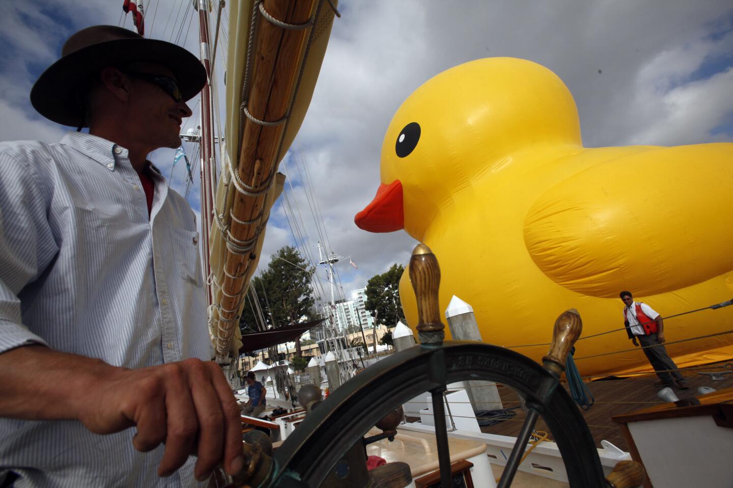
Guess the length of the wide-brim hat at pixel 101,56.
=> I'd put the wide-brim hat at pixel 101,56 at 12.8 inches.
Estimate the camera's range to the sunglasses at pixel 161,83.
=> 37.5 inches, roughly.
